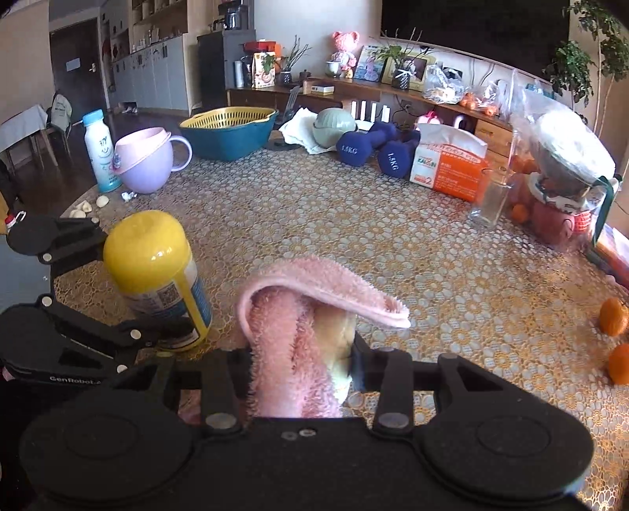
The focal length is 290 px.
So how far away from us is the cloth seen at (x=299, y=334) in this picture?
10.3 cm
Say which is more distant from the camera: pixel (x=491, y=153) or the lilac pitcher seen at (x=146, y=161).
pixel (x=491, y=153)
how far the container seen at (x=153, y=275) from the tablecloth seen at (x=393, y=256)
25.0 cm
please estimate depth for the container seen at (x=153, y=275)
16.1 cm
what is distance of the tablecloth seen at (x=393, y=256) to the camera
32.2 cm
I'm checking: pixel (x=247, y=101) further than 100 cm from the camera? Yes or no?
yes
